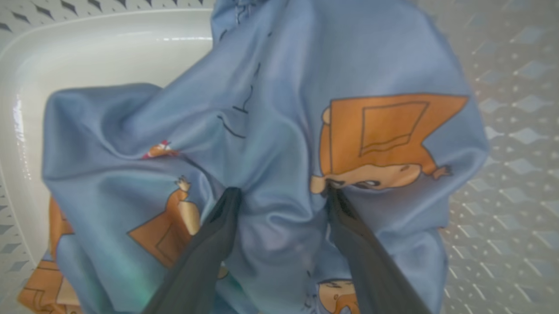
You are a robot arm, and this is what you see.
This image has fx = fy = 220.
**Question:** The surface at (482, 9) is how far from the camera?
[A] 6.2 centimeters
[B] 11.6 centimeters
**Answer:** B

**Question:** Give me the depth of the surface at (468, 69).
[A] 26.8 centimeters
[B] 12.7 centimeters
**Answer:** B

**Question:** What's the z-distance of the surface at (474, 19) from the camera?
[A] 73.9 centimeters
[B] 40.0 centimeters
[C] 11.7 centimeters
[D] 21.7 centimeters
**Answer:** C

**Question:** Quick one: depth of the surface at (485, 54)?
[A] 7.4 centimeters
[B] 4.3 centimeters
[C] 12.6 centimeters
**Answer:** C

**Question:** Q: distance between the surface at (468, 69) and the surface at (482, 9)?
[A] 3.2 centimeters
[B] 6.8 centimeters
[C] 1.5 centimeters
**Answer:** A

